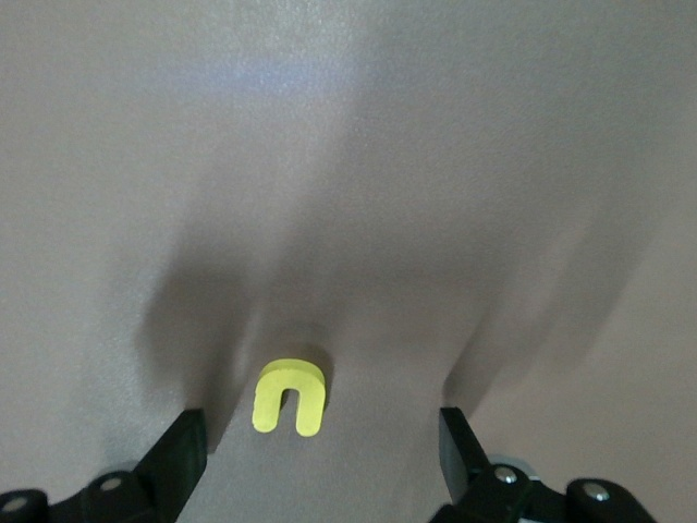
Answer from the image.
The camera sees the small yellow foam letter at pixel x=289, y=375 at a depth of 13.4 centimeters.
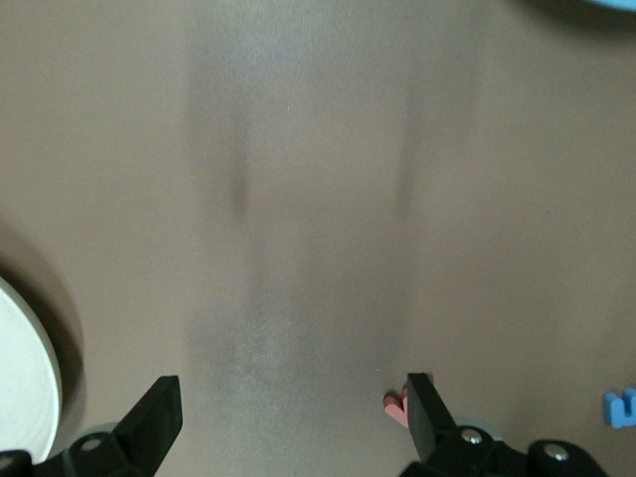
The camera sees the spot at x=82, y=315 at a depth of 23.4 centimeters.
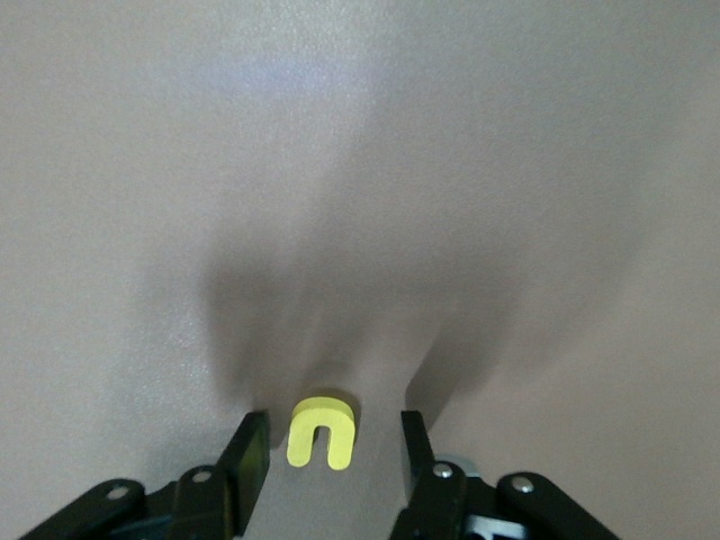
The camera sees the yellow letter at pixel x=322, y=414 at a depth of 14.8 centimeters.
